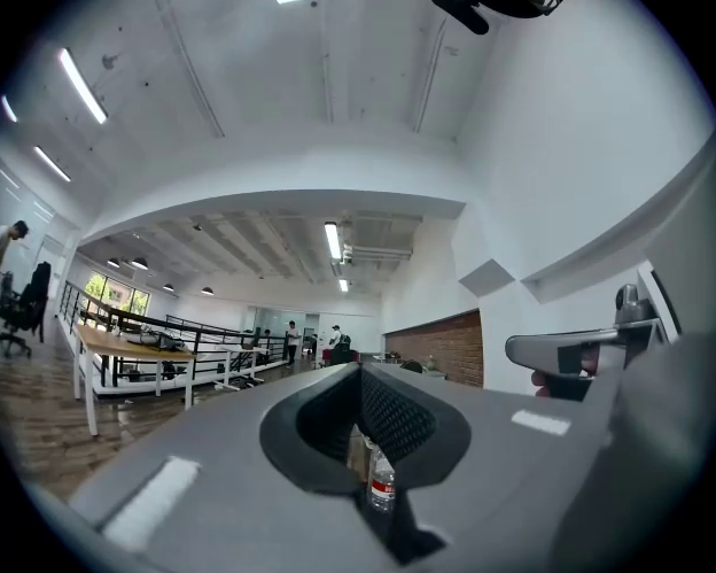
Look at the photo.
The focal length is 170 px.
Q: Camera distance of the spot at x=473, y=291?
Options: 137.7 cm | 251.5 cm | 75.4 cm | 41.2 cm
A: 251.5 cm
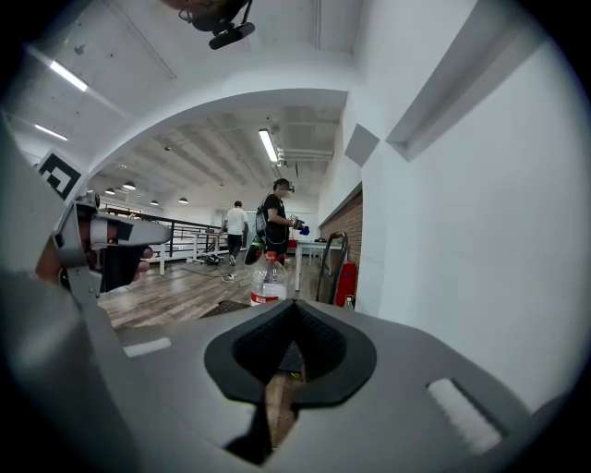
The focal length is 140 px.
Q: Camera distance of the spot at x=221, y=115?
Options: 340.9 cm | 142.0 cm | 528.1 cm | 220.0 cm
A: 528.1 cm
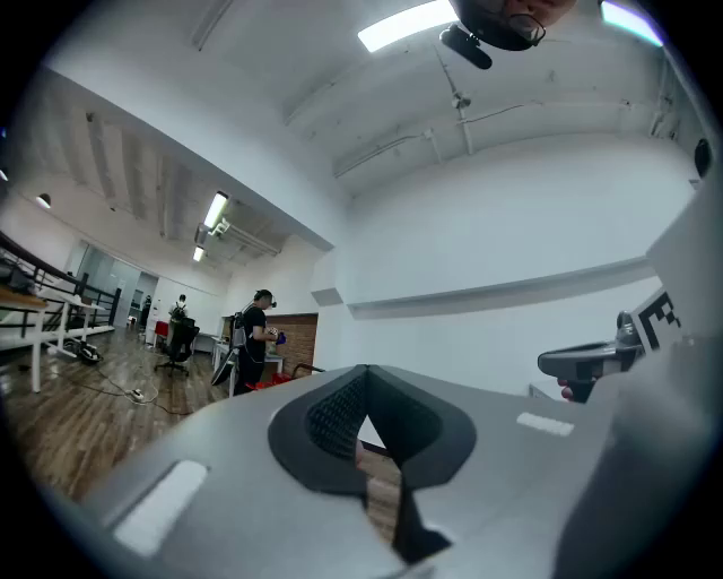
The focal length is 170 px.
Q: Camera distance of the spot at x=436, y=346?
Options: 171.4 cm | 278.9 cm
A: 278.9 cm
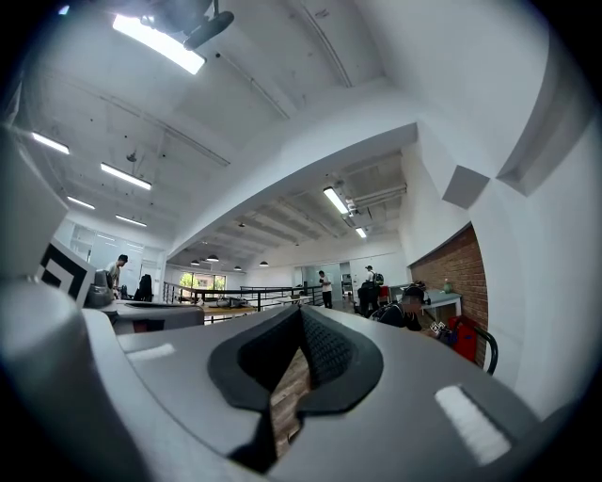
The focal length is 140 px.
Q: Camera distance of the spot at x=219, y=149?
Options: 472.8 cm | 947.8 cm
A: 472.8 cm
